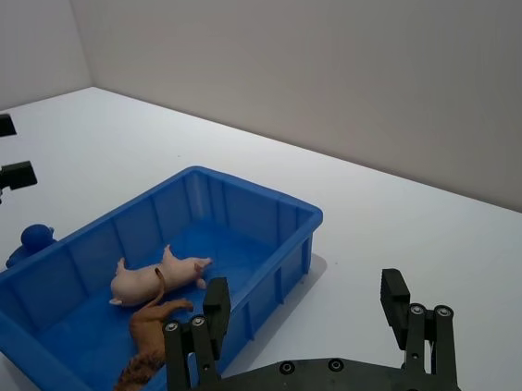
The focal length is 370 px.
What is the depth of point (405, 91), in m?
0.49
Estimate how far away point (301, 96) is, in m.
0.58
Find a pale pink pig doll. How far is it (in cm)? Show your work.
Location: (134, 287)
Opposite edges: (111, 285), (211, 260)
Apparent span = √((211 − 111)² + (285 − 260)²) = 103 px
Real span ≈ 9.3 cm
Distance = focal length × real span ÷ apparent span = 370 × 9.3 ÷ 103 = 33.4 cm
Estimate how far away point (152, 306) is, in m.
0.32
